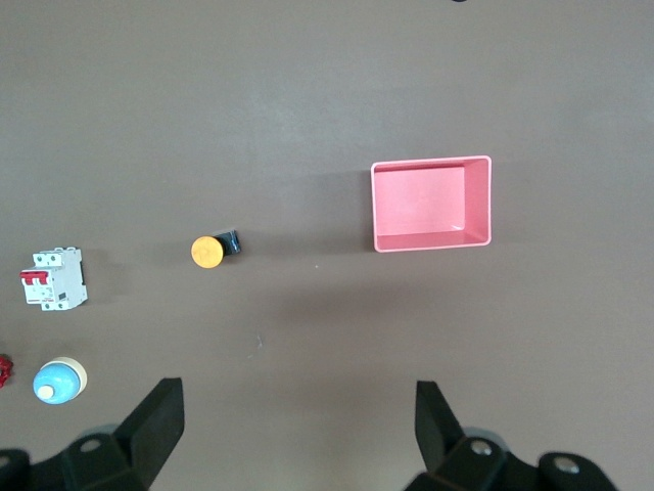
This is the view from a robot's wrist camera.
Width-wise, the yellow button comes in at 3.8 centimetres.
The distance between the lens and the yellow button is 47.6 centimetres.
